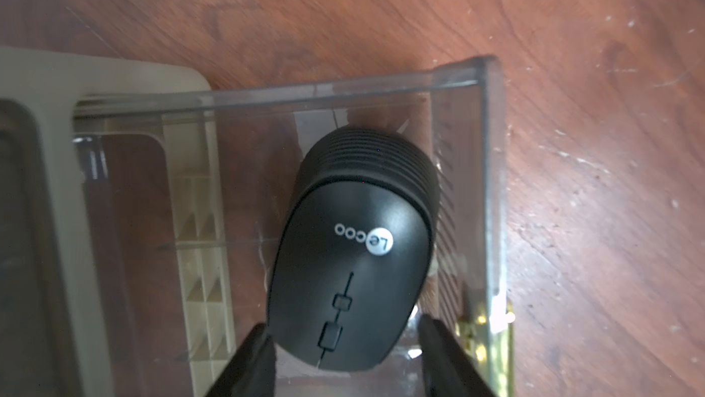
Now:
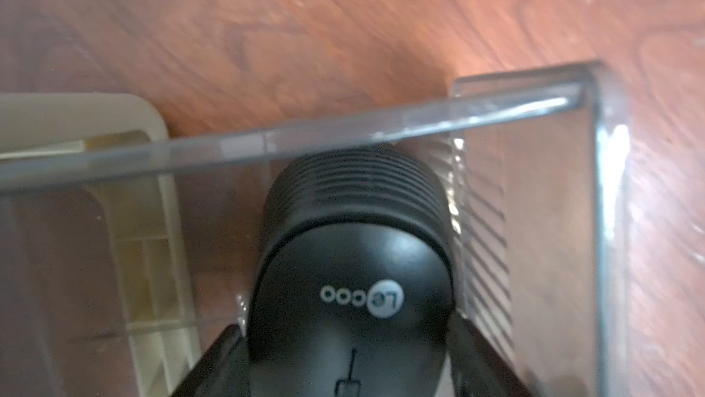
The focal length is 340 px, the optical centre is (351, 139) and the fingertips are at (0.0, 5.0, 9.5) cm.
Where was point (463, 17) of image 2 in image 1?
out of view
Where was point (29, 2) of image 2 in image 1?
[57, 1]
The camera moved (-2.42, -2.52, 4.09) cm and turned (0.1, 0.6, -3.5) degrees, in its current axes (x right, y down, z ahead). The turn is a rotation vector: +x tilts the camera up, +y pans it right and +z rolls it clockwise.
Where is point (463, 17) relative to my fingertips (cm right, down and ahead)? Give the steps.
In image 1: out of view, so can't triangulate
Depth: about 11.1 cm
Right of the camera: about 3.7 cm
Down from the camera: about -3.7 cm
From the fingertips = (right, down, depth) - fingertips = (3.7, -3.7, 11.1) - (0.0, 5.0, 9.5) = (3.7, -8.7, 1.6) cm
Is that point where the fingertips would close? no
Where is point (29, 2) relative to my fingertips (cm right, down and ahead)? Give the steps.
In image 1: (57, 1)
Lens distortion: small
Corrected for the turn = (57, 1) rotated by (-0.1, -0.6, 3.5) degrees = (60, -17)
Parallax in x = 60 - 29 = 31 px
Pixels from centre = 60 - 351 = -291 px
Depth = (focal length * move right - pixels from centre * move ahead) / parallax = (340 * (-2.42) - (-291) * 4.09) / 31 = (-822.8 - (-1190.19)) / 31 = 367.39 / 31 = 11.9 cm
Right of the camera: about -11.3 cm
Down from the camera: about -4.5 cm
From the fingertips = (right, down, depth) - fingertips = (-11.3, -4.5, 11.9) - (0.0, 5.0, 9.5) = (-11.3, -9.5, 2.4) cm
Is that point where the fingertips would close? no
